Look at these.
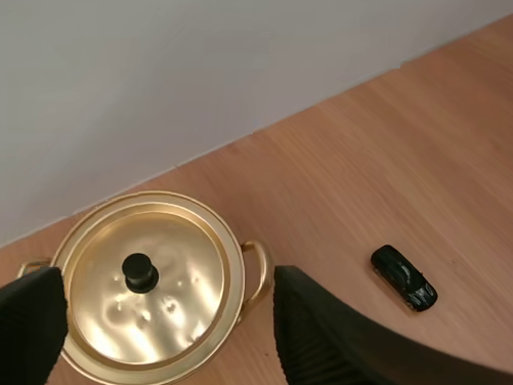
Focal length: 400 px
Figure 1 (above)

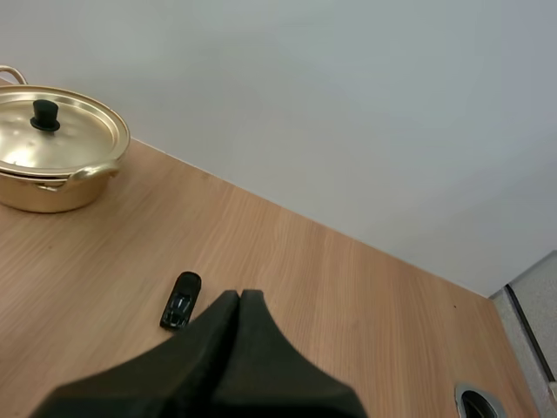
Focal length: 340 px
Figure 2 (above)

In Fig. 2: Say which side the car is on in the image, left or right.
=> left
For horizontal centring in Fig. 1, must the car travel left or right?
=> left
